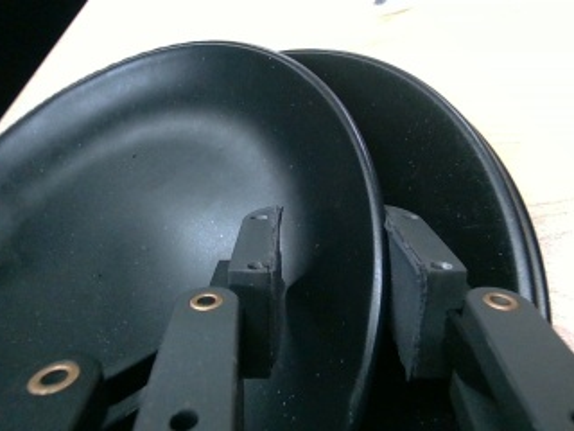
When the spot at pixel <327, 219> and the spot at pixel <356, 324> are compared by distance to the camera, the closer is the spot at pixel <356, 324>.
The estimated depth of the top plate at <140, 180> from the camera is 181 mm.
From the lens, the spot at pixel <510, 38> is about 153 mm away.
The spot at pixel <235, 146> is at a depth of 161 mm.
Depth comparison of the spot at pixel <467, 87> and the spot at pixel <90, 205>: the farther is the spot at pixel <90, 205>.
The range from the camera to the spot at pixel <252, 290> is 70 mm.
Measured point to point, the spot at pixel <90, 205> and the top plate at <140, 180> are 28 mm apart.
